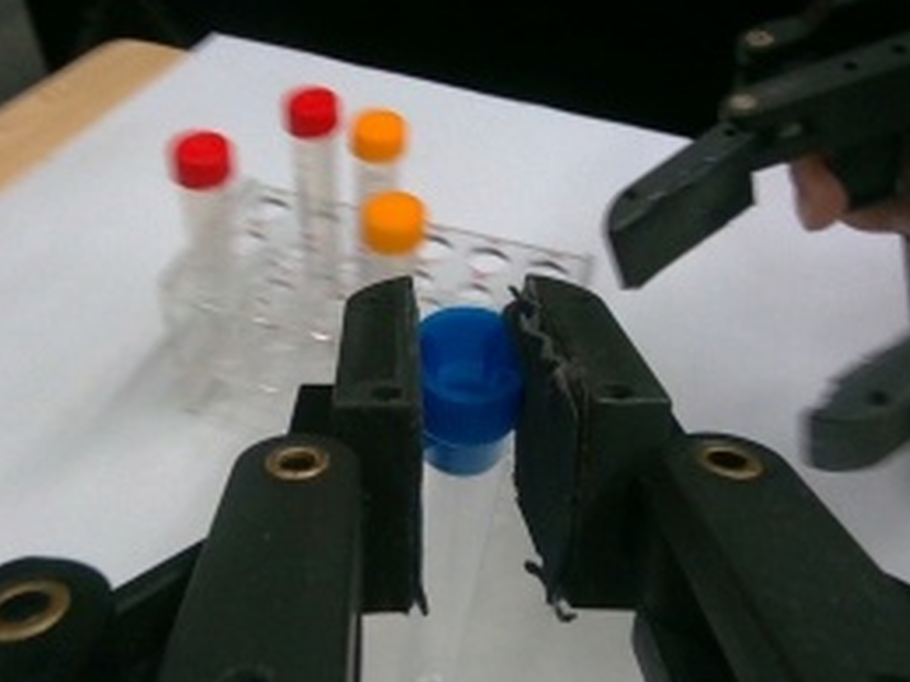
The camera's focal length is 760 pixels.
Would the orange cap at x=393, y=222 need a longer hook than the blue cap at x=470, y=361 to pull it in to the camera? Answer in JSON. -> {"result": "yes"}
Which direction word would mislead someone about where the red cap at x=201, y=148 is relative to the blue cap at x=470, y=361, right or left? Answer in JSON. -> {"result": "right"}
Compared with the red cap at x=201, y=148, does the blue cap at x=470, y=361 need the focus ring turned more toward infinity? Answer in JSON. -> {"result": "no"}
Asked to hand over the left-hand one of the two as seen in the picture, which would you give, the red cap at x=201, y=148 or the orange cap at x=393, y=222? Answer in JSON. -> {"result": "the red cap"}
